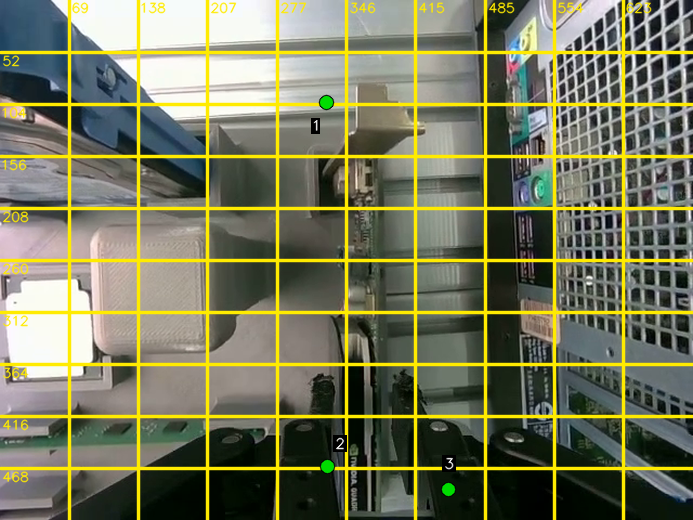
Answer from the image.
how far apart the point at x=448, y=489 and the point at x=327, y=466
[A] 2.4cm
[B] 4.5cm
[A] 2.4cm
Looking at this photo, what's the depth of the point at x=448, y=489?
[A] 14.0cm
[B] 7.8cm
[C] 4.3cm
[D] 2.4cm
[B] 7.8cm
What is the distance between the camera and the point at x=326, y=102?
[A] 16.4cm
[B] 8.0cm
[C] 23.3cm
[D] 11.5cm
[C] 23.3cm
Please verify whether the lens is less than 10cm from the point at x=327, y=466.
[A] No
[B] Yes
[B] Yes
